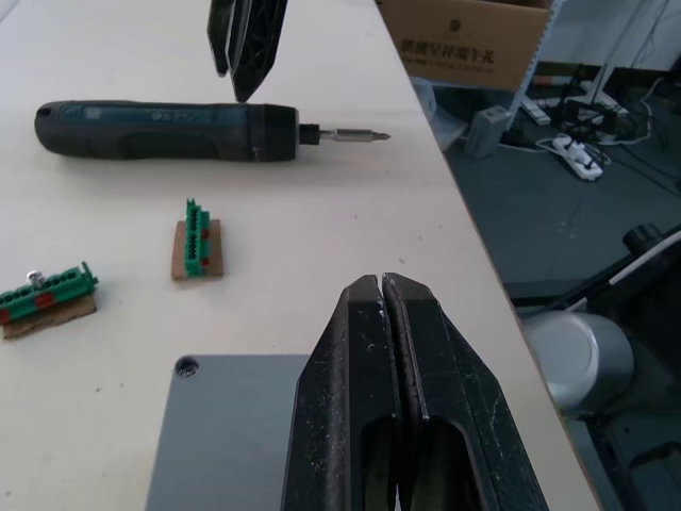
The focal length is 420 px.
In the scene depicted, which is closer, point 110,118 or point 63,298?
point 63,298

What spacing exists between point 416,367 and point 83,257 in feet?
0.79

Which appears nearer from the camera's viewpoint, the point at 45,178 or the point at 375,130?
the point at 45,178

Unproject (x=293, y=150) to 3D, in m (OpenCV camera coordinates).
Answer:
(-0.035, -0.075, 0.304)

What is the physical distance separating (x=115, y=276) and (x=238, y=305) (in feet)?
0.24

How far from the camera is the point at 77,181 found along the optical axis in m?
0.28

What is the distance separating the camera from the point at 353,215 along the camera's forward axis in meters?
0.28

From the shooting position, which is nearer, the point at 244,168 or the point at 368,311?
the point at 368,311

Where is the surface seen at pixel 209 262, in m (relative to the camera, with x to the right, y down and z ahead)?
(-0.077, 0.005, 0.244)

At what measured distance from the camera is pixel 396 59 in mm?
444

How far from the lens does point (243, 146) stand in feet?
0.97

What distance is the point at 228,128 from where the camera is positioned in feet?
0.95

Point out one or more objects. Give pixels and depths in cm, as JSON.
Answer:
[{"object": "lid", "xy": [229, 437], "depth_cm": 13.6}]

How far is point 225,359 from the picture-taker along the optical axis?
15.2 cm

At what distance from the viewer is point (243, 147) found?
0.30 metres

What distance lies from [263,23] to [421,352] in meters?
0.24

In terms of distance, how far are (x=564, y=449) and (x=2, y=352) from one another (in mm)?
275

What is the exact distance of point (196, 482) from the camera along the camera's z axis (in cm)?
12.7
